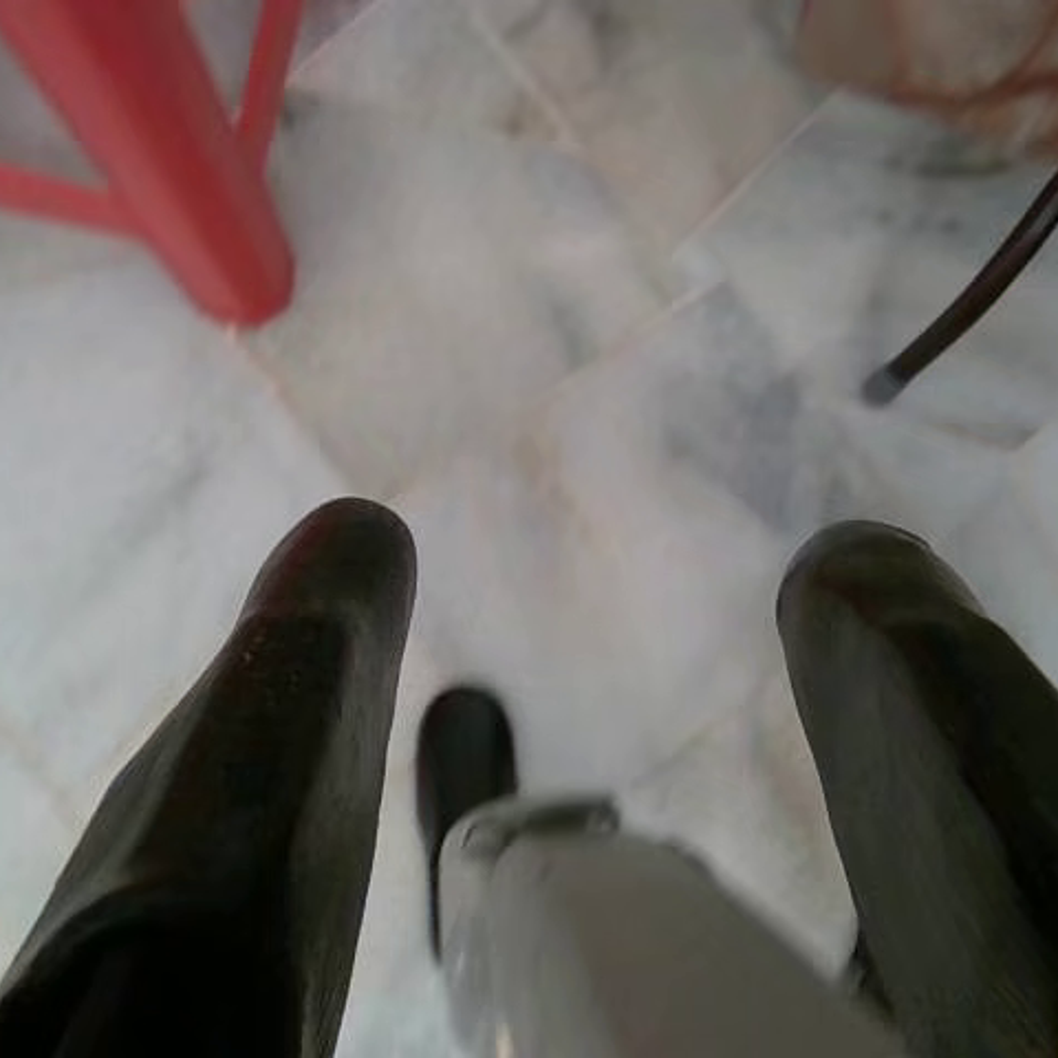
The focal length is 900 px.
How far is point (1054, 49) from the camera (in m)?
0.41
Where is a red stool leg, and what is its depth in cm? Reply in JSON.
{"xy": [117, 65], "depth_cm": 41.2}
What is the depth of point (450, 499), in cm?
65.6
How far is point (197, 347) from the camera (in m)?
0.65
